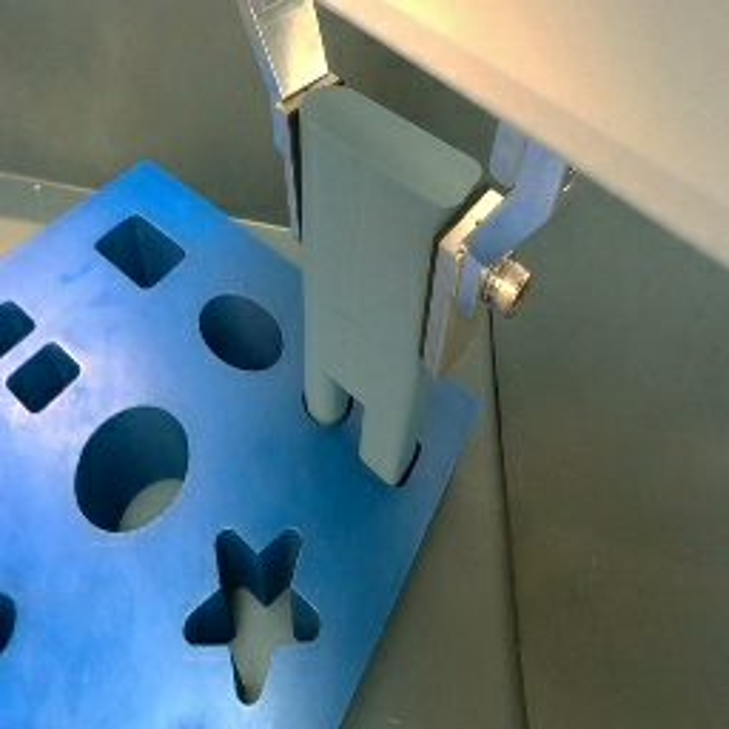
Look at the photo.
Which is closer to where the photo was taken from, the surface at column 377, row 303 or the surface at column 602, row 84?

The surface at column 602, row 84

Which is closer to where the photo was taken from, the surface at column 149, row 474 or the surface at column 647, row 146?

The surface at column 647, row 146

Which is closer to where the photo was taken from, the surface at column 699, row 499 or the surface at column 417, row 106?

The surface at column 699, row 499

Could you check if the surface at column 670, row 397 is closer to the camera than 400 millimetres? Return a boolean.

True

